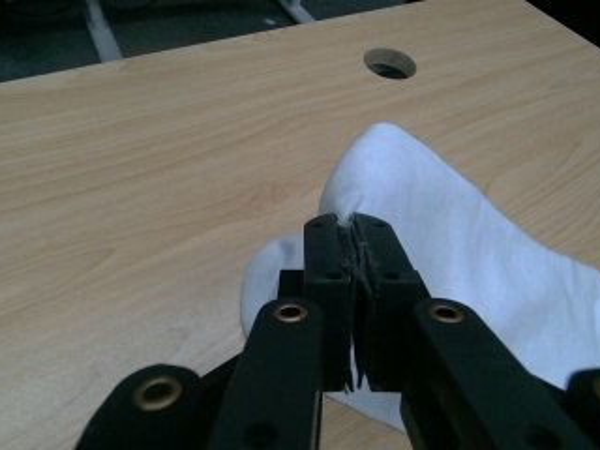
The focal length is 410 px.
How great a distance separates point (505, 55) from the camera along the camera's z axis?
403 mm

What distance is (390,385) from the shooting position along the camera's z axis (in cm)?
8.2

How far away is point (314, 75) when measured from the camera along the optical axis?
0.34 metres

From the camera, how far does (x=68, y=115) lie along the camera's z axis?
28.3 cm

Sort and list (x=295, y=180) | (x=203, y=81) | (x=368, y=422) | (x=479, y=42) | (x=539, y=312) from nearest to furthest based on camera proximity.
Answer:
(x=368, y=422), (x=539, y=312), (x=295, y=180), (x=203, y=81), (x=479, y=42)

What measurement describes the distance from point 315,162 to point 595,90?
0.30m

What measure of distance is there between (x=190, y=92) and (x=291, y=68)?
9.1cm

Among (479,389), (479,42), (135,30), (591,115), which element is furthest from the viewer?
(135,30)

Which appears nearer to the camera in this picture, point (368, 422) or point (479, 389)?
point (479, 389)

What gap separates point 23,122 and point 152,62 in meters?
0.11

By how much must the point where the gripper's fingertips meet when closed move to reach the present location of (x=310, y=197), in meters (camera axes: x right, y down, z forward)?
(-0.005, -0.024, 0.153)

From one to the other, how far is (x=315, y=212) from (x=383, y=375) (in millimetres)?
182

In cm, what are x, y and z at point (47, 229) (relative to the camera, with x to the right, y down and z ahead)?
(-14.3, 0.3, 22.9)

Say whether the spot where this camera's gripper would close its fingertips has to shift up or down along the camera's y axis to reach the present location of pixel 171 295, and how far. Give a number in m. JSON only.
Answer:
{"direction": "down", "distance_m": 0.031}

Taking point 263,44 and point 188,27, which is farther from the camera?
point 188,27

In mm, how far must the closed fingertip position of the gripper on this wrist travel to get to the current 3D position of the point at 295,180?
165

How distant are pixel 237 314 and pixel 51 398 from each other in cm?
9.0

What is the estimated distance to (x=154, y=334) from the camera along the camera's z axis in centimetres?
20.2

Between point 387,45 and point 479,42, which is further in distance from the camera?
point 479,42

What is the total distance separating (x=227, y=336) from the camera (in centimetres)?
20.6

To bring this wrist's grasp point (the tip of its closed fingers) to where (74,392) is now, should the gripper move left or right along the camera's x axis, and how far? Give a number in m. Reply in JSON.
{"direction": "left", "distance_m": 0.114}

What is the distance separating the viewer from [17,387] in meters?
0.18

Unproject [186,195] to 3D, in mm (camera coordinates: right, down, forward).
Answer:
(-71, -18, 254)

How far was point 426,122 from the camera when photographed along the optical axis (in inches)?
12.82

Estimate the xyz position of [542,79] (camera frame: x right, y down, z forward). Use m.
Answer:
(0.233, -0.139, 0.384)

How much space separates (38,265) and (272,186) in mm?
140

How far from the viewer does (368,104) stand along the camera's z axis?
13.02 inches
